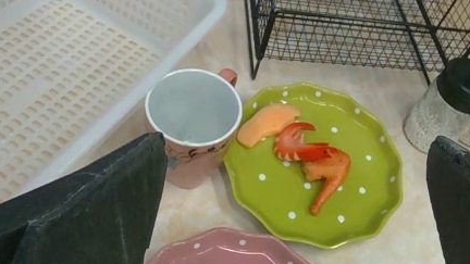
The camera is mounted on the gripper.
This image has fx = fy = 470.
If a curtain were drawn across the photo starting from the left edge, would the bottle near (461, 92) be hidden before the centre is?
No.

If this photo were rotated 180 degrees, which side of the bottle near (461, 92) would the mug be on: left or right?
Right.

